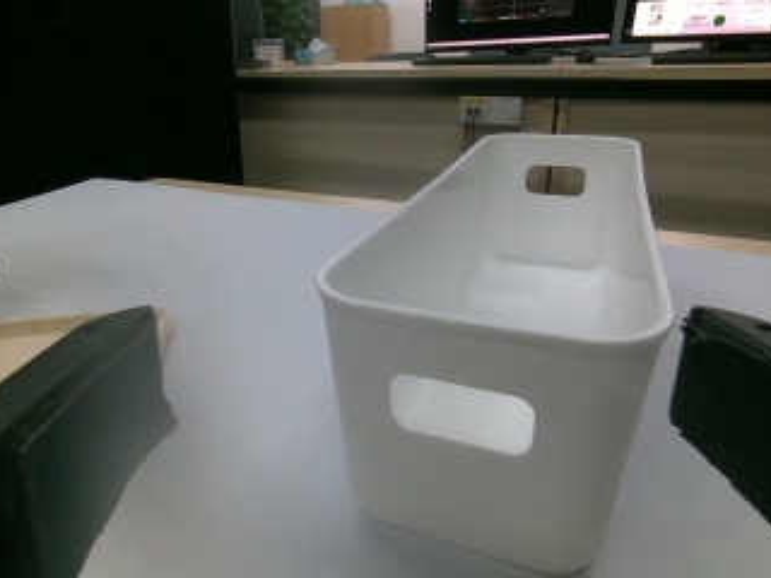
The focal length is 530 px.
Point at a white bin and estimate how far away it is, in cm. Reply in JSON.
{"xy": [497, 307], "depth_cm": 33.4}
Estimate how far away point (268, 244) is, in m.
0.454
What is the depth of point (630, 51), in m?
1.558
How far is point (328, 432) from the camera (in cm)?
23.9
